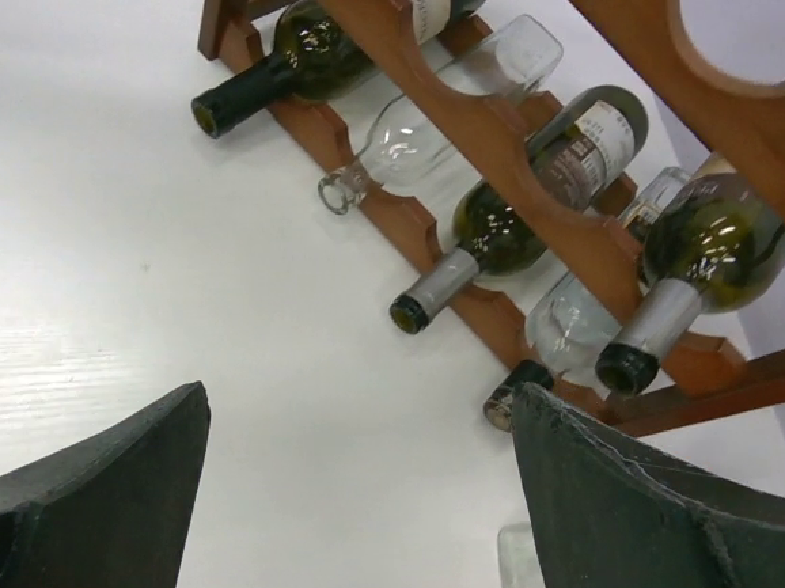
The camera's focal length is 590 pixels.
(1) Are my finger tips less than 20 centimetres off from the wine bottle @ x=721, y=243? Return a boolean.
Solution: false
(2) Along the tool's pointing axis, how far past the tip is the wine rack @ x=773, y=128 in cm? A rough figure will do. Don't use digits.
Solution: fourteen centimetres
(3) Tell me the sideways offset of the wine rack @ x=773, y=128 relative to the end effector. Give it in cm. A rough figure will do. Don't use digits.
Solution: right by seventeen centimetres
